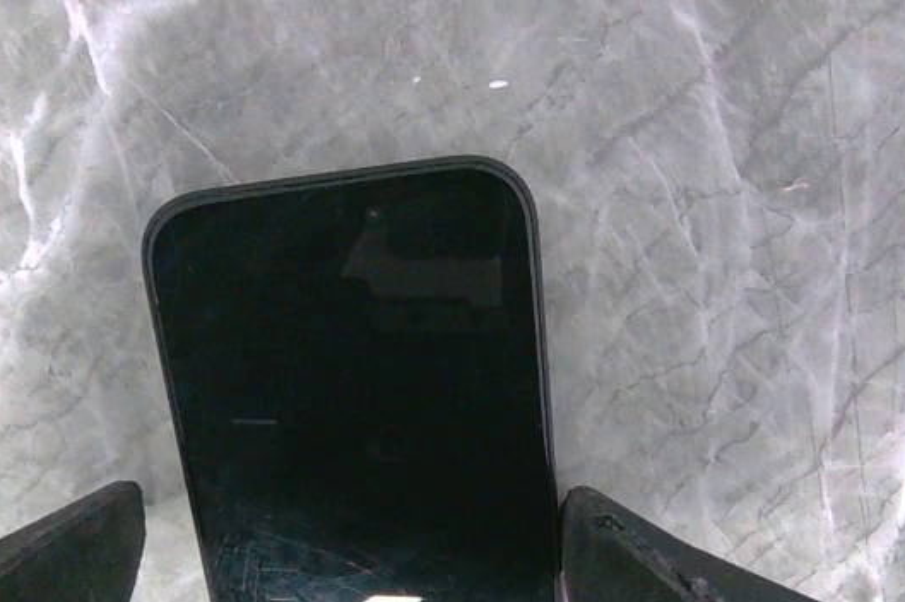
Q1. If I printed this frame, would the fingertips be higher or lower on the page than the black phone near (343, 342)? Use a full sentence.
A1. The fingertips are lower in the frame.

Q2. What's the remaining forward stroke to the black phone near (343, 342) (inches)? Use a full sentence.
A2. The forward distance from the fingertips along the tool axis to the black phone near (343, 342) is 0.8 inches.

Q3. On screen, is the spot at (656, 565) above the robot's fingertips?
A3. No.

